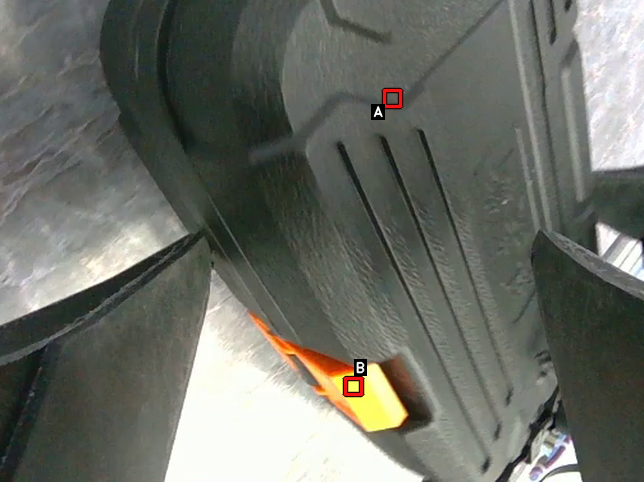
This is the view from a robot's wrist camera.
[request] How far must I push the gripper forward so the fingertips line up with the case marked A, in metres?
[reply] Estimated 0.010m.
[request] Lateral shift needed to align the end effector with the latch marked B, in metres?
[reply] 0.005m left, more or less.
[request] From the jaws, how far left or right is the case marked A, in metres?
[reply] That's 0.005m right.
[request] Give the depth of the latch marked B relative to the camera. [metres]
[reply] Roughly 0.146m from the viewpoint.
